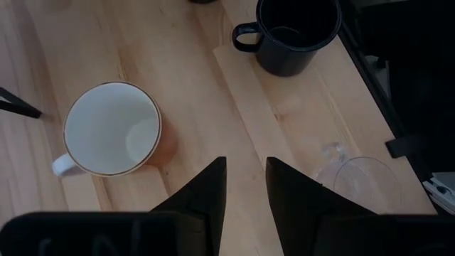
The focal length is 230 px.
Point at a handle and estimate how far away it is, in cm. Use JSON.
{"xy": [64, 163], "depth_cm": 22.7}
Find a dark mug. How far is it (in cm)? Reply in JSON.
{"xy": [296, 27], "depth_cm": 35.7}
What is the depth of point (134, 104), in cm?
22.5
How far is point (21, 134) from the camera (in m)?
0.335
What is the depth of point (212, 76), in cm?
35.2
